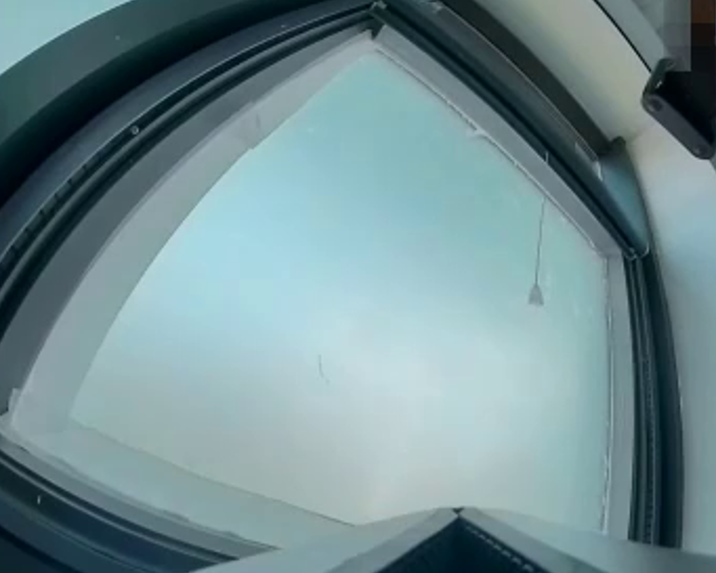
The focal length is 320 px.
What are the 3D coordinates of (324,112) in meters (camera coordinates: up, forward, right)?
(0.240, 0.440, -0.053)

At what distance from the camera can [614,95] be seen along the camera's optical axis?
2.879 feet

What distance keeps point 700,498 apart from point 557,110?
1.276 meters

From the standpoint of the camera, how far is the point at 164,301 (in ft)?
0.885

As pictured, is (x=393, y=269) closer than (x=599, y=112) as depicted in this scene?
Yes

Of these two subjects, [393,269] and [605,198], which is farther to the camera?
[605,198]

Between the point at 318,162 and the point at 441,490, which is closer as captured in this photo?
the point at 441,490

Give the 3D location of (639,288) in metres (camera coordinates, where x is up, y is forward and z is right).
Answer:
(0.025, 0.537, 0.613)

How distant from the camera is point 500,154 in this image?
2.004 feet

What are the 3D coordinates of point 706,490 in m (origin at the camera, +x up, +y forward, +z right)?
(-0.322, 0.251, 0.571)

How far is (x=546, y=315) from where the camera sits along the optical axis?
18.25 inches

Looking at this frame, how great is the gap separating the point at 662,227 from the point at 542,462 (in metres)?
0.775

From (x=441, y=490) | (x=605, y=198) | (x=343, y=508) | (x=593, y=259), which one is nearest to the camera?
(x=343, y=508)

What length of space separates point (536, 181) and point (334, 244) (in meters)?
0.513

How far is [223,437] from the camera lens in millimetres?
238

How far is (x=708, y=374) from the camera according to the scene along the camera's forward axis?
35.7cm

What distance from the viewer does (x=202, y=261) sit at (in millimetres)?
296

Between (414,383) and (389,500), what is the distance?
0.123 meters

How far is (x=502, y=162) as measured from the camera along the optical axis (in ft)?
1.969

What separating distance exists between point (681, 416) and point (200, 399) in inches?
29.34

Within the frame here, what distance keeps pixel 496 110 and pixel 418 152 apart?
0.203 metres

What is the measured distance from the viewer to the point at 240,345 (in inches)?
10.88

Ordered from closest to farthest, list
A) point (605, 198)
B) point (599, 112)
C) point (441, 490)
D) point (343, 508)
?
point (343, 508)
point (441, 490)
point (605, 198)
point (599, 112)
